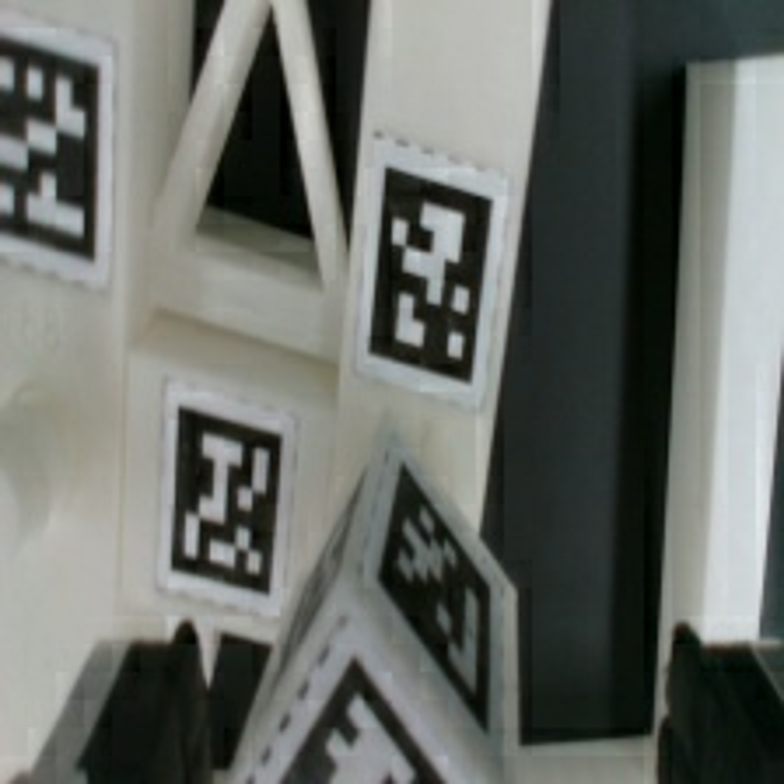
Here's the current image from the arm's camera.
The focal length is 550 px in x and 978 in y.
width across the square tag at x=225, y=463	2.5 cm
